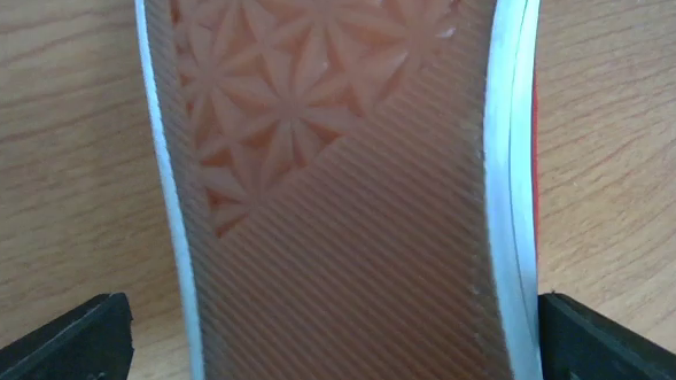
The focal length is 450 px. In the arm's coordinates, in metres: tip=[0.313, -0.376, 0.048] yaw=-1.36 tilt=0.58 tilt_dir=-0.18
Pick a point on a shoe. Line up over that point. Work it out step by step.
Shoe: pixel (402, 201)
Where the gripper would land: (330, 322)
Gap right in the picture ~ 0.004 m
Gap up in the picture ~ 0.026 m
Picture right, in the arm's axes = (cos(yaw), sin(yaw)) = (cos(-1.36), sin(-1.36)) = (0.209, -0.978)
Picture up, in the arm's axes = (-sin(yaw), cos(yaw)) = (0.978, 0.209)
Move = gap right * picture right + gap up * picture up = 0.004 * (0.209, -0.978) + 0.026 * (0.978, 0.209) = (0.026, 0.002) m
Target = tip + move = (0.313, -0.376) + (0.026, 0.002) = (0.339, -0.374) m
Distance to move = sqrt(0.026**2 + 0.002**2) = 0.026 m
Already lined up (within 0.02 m)? 0.026 >= 0.02, so no
